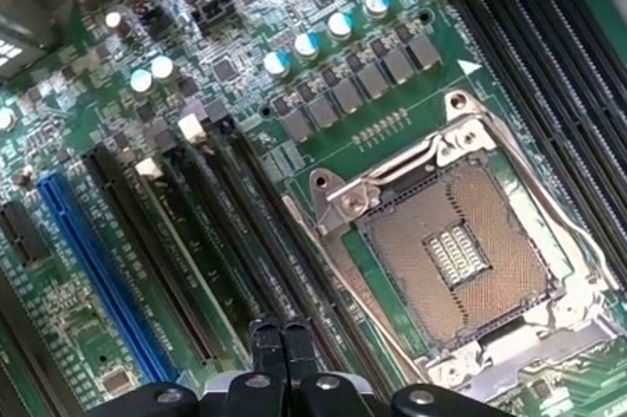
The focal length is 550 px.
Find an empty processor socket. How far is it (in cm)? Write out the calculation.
Position in the image: (461, 252)
Opposite edges: (416, 184), (500, 324)
Span in pixels = √((500 − 416)² + (324 − 184)²) = 163 px
Actual span ≈ 5.8 cm
Depth = focal length × actual span ÷ span in pixels = 550 × 5.8 ÷ 163 = 19.6 cm
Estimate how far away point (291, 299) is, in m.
0.199
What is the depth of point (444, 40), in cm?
19.6
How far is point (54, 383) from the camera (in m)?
0.210
